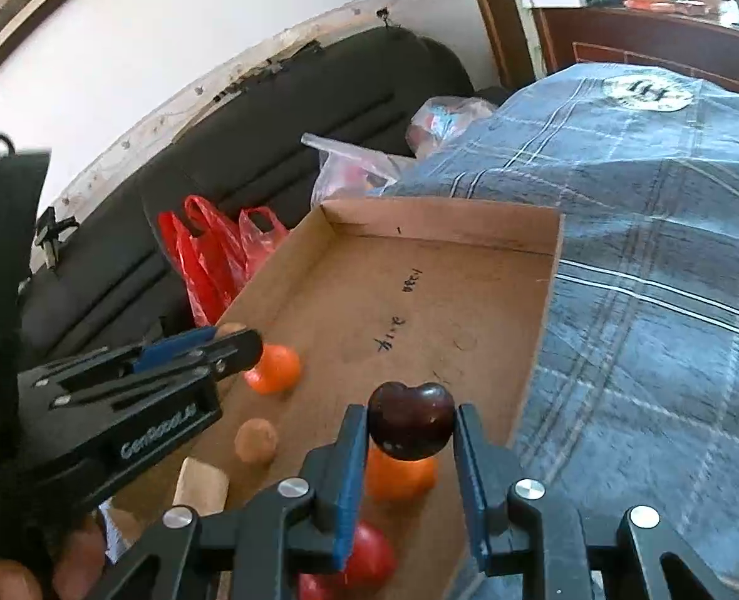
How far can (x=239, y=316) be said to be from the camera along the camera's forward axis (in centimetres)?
27.6

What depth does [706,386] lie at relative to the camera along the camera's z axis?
0.450 ft

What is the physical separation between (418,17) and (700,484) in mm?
1509

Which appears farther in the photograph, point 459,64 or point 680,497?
point 459,64

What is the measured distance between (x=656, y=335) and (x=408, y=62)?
43.91 inches

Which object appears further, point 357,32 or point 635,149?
point 357,32

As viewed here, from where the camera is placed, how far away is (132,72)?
90.8 centimetres

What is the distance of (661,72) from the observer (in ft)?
1.18

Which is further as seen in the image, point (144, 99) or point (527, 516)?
point (144, 99)

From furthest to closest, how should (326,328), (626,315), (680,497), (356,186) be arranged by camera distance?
(356,186), (326,328), (626,315), (680,497)

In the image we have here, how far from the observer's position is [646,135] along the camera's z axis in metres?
0.30

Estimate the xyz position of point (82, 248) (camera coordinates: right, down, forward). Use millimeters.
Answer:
(-877, -168, 926)

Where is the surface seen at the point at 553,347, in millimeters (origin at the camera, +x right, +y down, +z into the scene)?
(102, 26, 198)

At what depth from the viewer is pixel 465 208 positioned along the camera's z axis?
259mm

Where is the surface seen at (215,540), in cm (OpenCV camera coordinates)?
(-3.2, 4.7, 6.2)

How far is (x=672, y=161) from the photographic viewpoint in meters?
0.22

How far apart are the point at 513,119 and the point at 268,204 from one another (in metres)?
0.77

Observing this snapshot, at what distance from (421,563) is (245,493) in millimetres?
112

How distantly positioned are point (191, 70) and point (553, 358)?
4.280ft

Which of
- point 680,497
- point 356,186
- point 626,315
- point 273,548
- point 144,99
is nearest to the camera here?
point 273,548

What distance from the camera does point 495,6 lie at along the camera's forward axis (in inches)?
38.06

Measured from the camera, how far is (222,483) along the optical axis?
0.639 feet

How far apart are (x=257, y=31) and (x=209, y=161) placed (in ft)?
1.62
